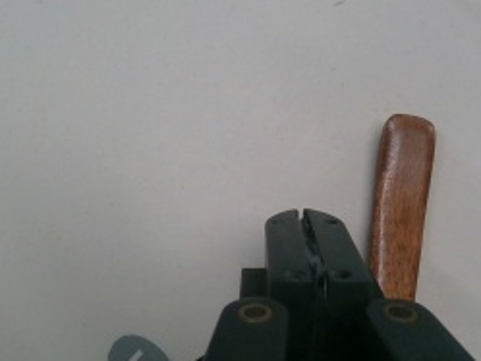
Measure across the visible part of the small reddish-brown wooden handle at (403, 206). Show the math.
Physical size ≈ 1.6 cm
Edge pixels: (373, 202), (425, 209)
Size in the image = √((425 − 373)² + (209 − 202)²) = 52 px
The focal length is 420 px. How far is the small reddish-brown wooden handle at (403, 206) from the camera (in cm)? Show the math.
Distance = focal length × physical size / size in the image = 420 × 1.6 / 52 = 12.9 cm
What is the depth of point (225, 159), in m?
0.141
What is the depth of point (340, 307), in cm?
7.7
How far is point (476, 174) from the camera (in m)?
0.132
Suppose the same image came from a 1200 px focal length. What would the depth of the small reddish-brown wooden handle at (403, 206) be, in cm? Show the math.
Distance = focal length × physical size / size in the image = 1200 × 1.6 / 52 = 36.9 cm
